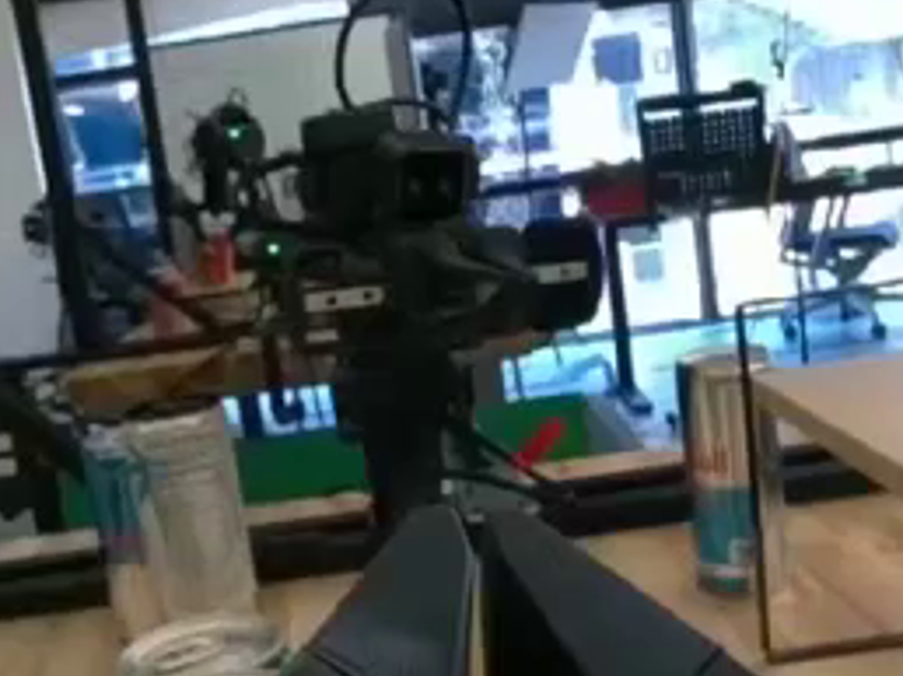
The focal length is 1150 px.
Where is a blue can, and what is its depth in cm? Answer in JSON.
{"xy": [715, 376], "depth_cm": 61.8}
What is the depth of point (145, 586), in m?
0.635
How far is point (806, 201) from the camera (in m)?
4.145
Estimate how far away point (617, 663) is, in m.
0.073
